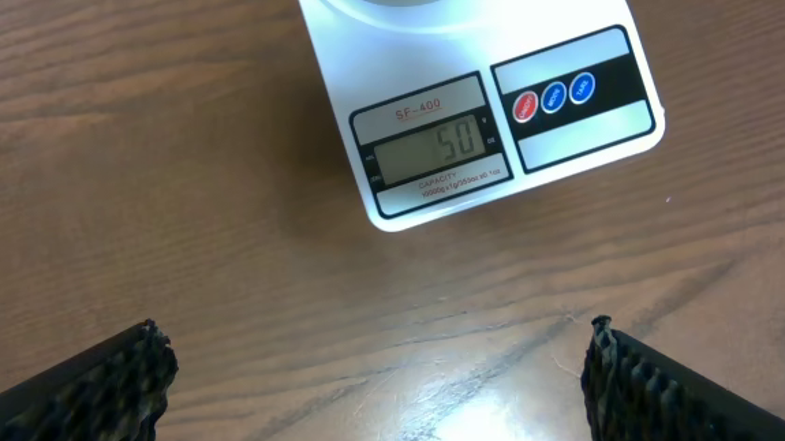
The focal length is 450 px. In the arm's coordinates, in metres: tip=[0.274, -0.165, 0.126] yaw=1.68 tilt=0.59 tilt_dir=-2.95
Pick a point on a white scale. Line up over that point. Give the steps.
White scale: at (490, 85)
Where the gripper would land: (392, 301)
Gap right in the picture ≈ 0.048 m
Gap up in the picture ≈ 0.105 m
Picture right, in the arm's axes = (cos(yaw), sin(yaw)) = (cos(1.68), sin(1.68)) = (-0.109, 0.994)
Picture up, in the arm's axes = (-sin(yaw), cos(yaw)) = (-0.994, -0.109)
Move = gap right × picture right + gap up × picture up = 0.048 × (-0.109, 0.994) + 0.105 × (-0.994, -0.109) = (-0.110, 0.036) m
Goal = tip + move = (0.274, -0.165) + (-0.110, 0.036) = (0.164, -0.129) m
Distance to move = √((-0.110)² + 0.036²) = 0.116 m
Lined up to begin with (within 0.02 m)? 0.116 ≥ 0.02, so no
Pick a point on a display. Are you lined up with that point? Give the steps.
Display: at (441, 145)
Where the gripper would land: (392, 301)
Gap right in the picture ≈ 0.025 m
Gap up in the picture ≈ 0.077 m
Picture right, in the arm's axes = (cos(yaw), sin(yaw)) = (cos(1.68), sin(1.68)) = (-0.109, 0.994)
Picture up, in the arm's axes = (-sin(yaw), cos(yaw)) = (-0.994, -0.109)
Move = gap right × picture right + gap up × picture up = 0.025 × (-0.109, 0.994) + 0.077 × (-0.994, -0.109) = (-0.079, 0.016) m
Goal = tip + move = (0.274, -0.165) + (-0.079, 0.016) = (0.195, -0.149) m
Distance to move = √((-0.079)² + 0.016²) = 0.081 m
Lined up (within 0.02 m)? 0.081 ≥ 0.02, so no
